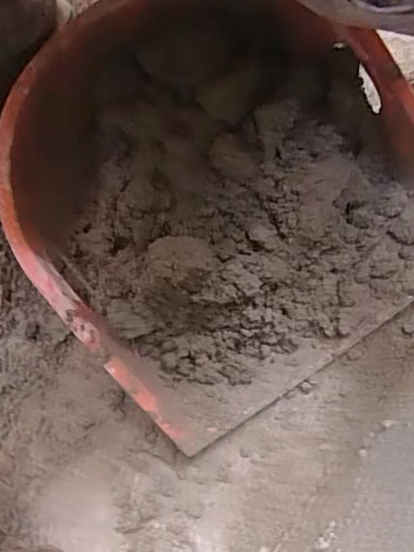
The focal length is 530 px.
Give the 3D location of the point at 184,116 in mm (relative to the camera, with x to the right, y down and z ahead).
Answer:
(-22, -154, 553)

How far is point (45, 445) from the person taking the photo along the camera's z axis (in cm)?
55.0

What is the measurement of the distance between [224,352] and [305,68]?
0.294 metres

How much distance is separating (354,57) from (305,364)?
1.036 feet

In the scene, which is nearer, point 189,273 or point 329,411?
point 189,273

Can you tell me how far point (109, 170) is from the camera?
58.6 cm

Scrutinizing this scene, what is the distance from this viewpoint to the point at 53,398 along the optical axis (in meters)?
0.574

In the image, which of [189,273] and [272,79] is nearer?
[189,273]

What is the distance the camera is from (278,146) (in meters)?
0.547

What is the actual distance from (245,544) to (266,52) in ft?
1.617

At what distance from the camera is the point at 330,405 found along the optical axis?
0.555m

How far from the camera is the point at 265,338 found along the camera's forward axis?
0.551 meters

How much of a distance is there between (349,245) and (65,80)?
0.338 metres

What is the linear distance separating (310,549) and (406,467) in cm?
11.7

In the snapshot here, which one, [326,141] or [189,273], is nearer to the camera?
[189,273]

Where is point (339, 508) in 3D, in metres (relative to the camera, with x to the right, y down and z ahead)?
(0.107, 0.188, 0.410)

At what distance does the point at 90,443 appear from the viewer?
0.551 meters

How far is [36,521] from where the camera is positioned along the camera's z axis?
52.4 centimetres

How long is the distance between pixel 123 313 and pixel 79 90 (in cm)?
24.3

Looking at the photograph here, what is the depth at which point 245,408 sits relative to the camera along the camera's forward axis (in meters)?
0.537

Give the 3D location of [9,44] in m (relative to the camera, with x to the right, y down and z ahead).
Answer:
(-0.233, -0.267, 0.672)
